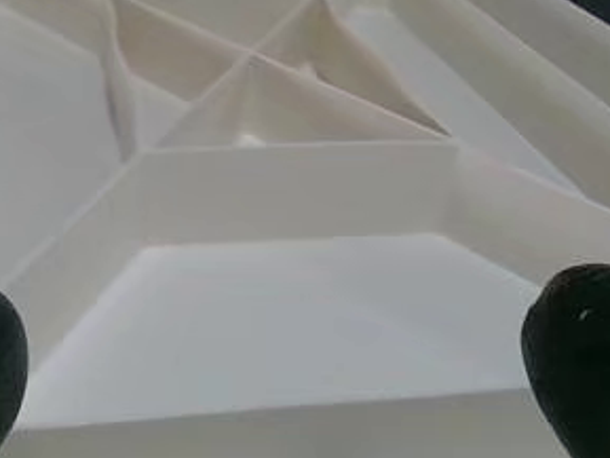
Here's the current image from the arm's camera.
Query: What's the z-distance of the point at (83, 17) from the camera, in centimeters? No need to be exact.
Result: 39
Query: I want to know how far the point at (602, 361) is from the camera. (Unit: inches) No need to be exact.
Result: 4
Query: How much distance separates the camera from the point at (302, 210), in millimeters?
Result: 276
